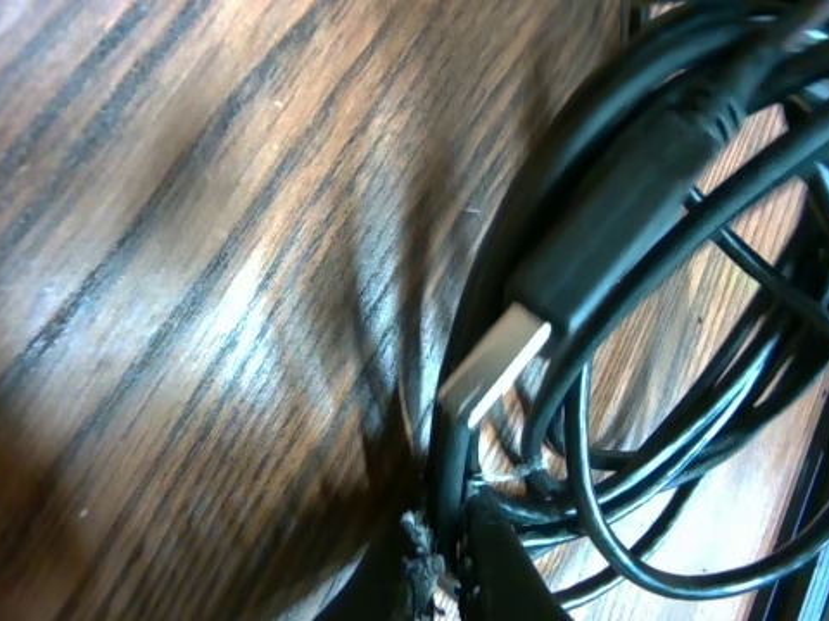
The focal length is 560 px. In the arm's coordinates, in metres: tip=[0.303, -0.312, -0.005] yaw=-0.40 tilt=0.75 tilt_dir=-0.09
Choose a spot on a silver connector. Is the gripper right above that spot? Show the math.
Silver connector: pixel (510, 345)
Going straight down, the gripper lands at: (421, 490)
Error right in the image ~ 0.002 m
Error up in the image ~ 0.031 m
Image right, in the arm's axes = (cos(yaw), sin(yaw)) = (cos(-0.40), sin(-0.40)) = (0.921, -0.389)
Image up, in the arm's axes = (-sin(yaw), cos(yaw)) = (0.389, 0.921)
Move = error right * image right + error up * image up = 0.002 * (0.921, -0.389) + 0.031 * (0.389, 0.921) = (0.014, 0.028) m
Target = tip + move = (0.303, -0.312) + (0.014, 0.028) = (0.317, -0.284) m
Distance to move = sqrt(0.014**2 + 0.028**2) = 0.031 m
Lined up (within 0.02 m)? 0.031 >= 0.02, so no
